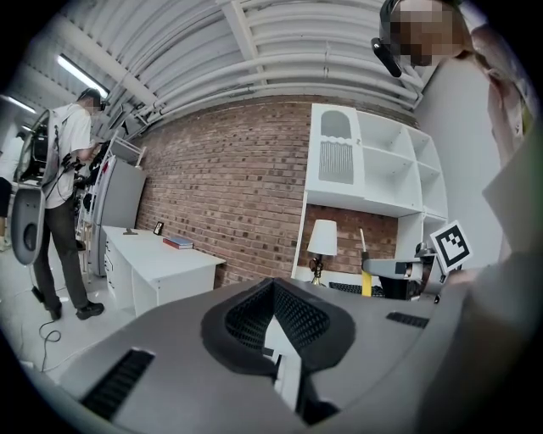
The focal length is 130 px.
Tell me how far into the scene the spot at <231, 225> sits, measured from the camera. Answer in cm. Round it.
101

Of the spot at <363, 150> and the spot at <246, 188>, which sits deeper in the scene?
spot at <246, 188>

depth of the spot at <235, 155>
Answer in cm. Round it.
110

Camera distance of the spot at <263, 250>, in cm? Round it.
93

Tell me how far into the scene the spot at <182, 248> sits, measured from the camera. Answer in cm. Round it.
93

